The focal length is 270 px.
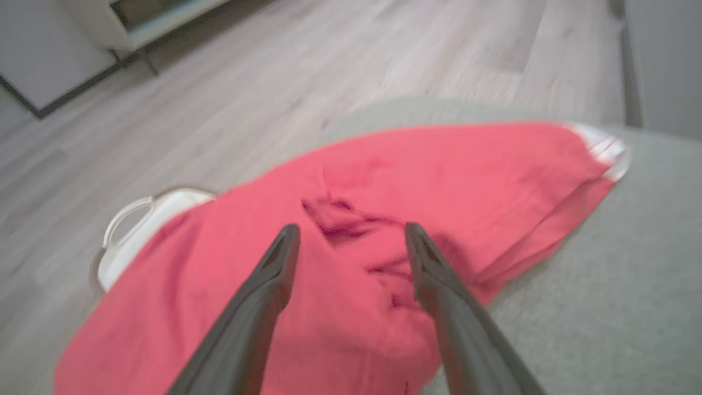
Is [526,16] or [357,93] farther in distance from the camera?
[526,16]

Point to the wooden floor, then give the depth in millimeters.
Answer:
[274, 82], 1136 millimeters

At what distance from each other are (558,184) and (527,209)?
0.029m

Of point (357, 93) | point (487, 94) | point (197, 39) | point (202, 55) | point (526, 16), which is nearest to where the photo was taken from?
point (487, 94)

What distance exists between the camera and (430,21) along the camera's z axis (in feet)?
4.389

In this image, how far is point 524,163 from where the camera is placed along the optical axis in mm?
171

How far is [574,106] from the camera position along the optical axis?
0.814 m

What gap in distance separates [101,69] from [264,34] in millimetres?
860

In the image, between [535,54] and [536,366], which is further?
[535,54]

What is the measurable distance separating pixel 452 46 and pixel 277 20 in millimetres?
1108

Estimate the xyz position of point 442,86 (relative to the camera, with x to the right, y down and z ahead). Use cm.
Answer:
(33.5, -44.9, 96.6)

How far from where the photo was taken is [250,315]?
0.218 ft

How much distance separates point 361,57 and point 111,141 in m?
1.088

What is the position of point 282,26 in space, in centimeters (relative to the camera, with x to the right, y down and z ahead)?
(-40.0, -106.7, 153.2)

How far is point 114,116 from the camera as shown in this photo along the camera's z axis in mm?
1149

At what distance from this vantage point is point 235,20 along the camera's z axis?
1.715 m

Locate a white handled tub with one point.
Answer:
[132, 225]

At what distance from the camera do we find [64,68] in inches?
47.04

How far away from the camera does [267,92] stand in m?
1.093
